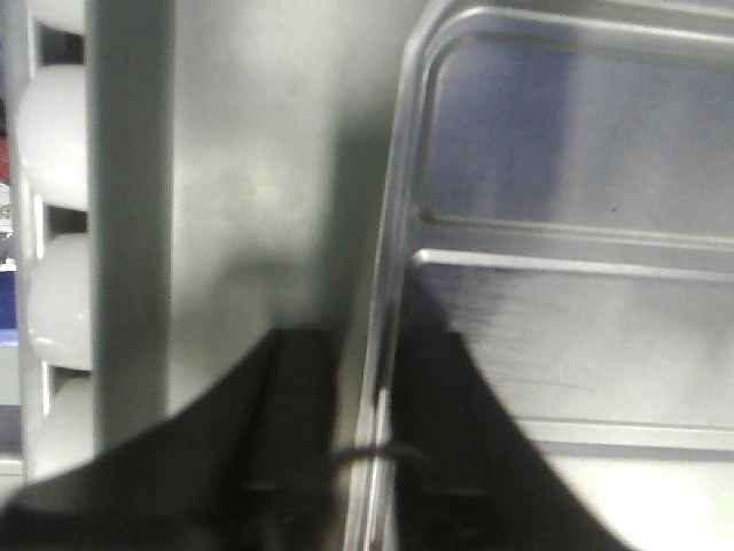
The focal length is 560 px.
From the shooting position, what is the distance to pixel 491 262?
0.380 ft

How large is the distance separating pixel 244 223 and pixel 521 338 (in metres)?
0.067

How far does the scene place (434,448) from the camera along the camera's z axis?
7.5 cm

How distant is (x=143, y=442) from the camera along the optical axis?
0.228ft

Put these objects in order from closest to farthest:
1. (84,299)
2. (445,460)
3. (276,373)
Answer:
(445,460) → (276,373) → (84,299)

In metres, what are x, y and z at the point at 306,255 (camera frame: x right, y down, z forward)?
(-0.010, 0.001, 0.117)

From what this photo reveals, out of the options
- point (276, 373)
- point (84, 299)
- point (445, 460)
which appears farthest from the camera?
point (84, 299)

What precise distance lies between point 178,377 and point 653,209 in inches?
4.36

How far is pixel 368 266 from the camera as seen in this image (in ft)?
0.386

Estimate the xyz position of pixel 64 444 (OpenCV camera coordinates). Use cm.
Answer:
(-6.3, 4.3, 12.5)

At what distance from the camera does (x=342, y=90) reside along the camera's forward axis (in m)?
0.107

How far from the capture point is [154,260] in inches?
4.39

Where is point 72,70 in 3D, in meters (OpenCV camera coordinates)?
(-0.055, -0.035, 0.112)

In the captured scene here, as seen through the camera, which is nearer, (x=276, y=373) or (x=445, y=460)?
(x=445, y=460)

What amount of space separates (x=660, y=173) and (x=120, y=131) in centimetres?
10.6

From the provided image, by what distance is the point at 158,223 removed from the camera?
11.1 centimetres

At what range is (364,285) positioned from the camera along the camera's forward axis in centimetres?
11.7

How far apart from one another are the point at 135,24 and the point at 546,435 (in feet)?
0.403

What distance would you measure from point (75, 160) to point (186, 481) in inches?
2.84

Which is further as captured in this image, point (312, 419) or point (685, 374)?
point (685, 374)

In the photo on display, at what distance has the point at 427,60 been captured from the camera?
10.3cm

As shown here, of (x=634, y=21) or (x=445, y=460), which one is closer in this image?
(x=445, y=460)

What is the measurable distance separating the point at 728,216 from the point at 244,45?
106mm
